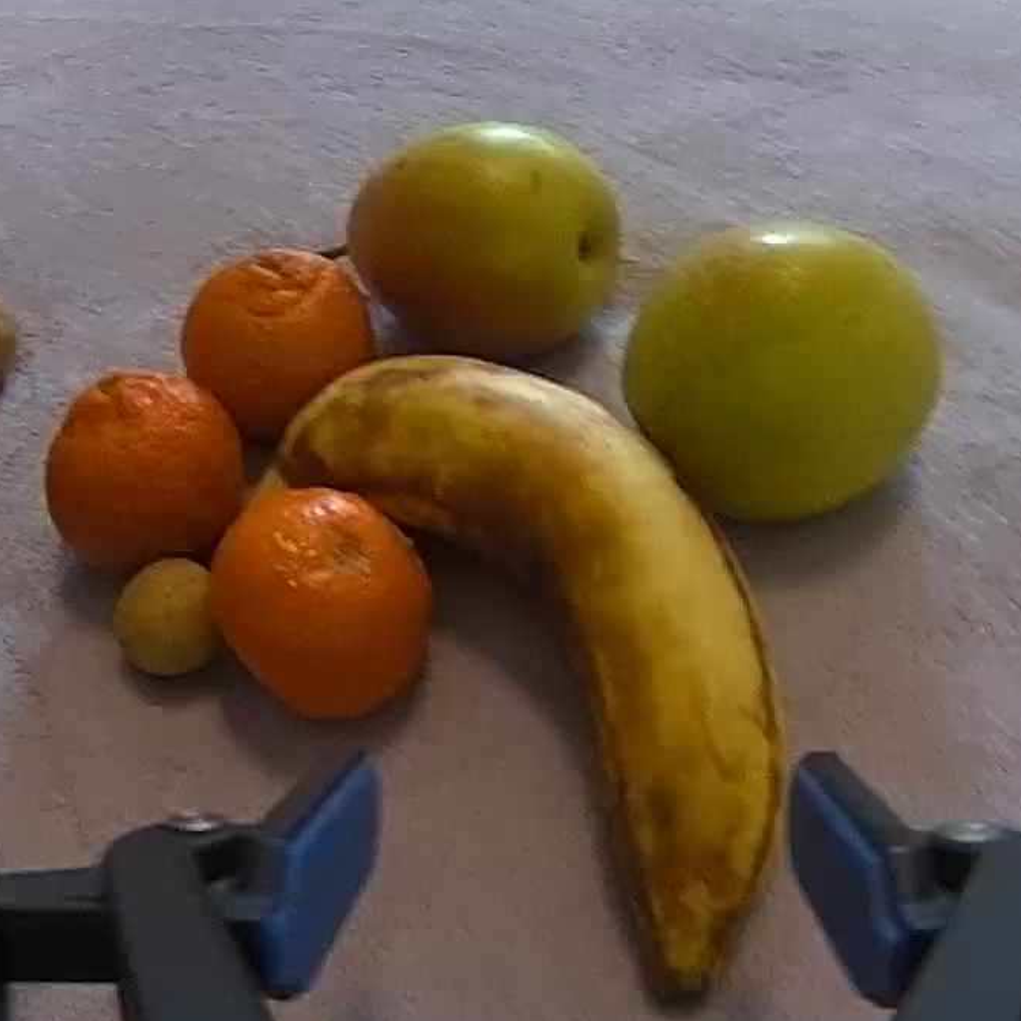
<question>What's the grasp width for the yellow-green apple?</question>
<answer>Approximately 69mm</answer>
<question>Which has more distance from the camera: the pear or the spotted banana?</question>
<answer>The pear</answer>
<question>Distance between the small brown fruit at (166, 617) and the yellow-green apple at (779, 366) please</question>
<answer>Approximately 136mm</answer>
